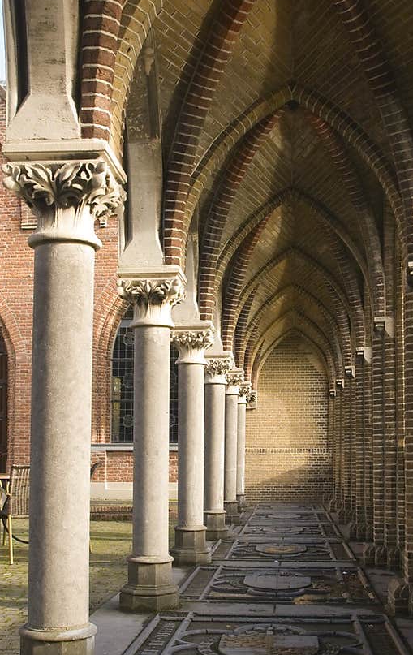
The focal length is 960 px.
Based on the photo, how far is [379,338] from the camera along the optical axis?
14683 mm

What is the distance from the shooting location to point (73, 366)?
6172mm

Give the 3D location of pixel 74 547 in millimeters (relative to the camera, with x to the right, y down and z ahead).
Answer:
(-836, 1390, 6142)

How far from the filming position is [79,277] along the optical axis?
20.6 ft

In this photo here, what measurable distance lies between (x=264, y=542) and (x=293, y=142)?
6.62 metres

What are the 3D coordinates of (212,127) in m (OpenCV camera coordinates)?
(0.07, -2.43, 11.68)

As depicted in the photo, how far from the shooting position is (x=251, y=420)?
31.5 meters

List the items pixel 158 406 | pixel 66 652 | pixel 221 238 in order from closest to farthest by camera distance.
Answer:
pixel 66 652
pixel 158 406
pixel 221 238

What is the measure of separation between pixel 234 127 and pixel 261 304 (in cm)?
1233

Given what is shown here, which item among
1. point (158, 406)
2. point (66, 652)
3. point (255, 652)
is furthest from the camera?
point (158, 406)

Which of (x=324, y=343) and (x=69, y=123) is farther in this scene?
(x=324, y=343)

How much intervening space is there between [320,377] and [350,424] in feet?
33.8

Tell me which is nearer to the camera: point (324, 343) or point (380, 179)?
point (380, 179)

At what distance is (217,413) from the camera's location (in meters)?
17.0

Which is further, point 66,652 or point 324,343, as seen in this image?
point 324,343

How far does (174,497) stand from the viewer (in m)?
21.2

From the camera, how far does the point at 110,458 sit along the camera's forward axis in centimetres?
2096

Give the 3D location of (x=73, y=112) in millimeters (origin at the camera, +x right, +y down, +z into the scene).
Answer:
(-868, -1403, 6269)

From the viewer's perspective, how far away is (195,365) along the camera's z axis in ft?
43.2

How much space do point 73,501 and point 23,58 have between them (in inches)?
114

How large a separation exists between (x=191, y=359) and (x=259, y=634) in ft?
17.4

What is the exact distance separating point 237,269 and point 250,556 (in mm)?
6460

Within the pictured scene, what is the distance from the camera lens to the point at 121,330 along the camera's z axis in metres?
21.9
